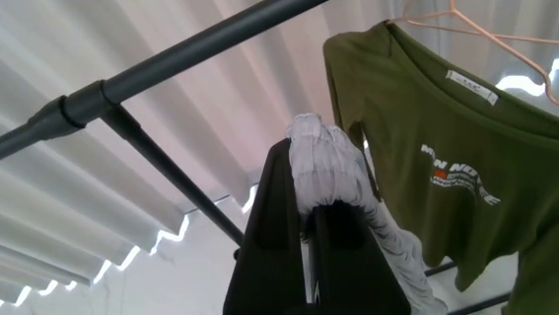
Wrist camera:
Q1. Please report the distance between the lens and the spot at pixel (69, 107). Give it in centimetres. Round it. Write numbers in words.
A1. Thirty centimetres

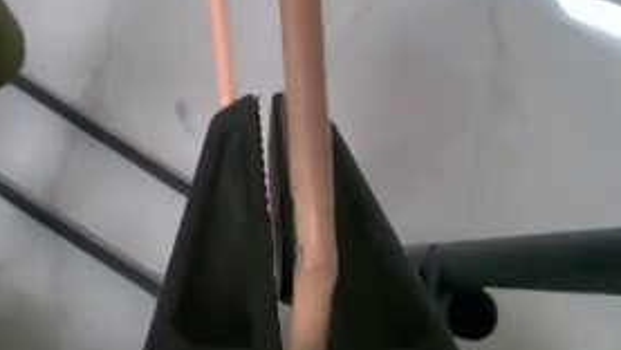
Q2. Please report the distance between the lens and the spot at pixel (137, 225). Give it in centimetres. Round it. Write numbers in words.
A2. One hundred three centimetres

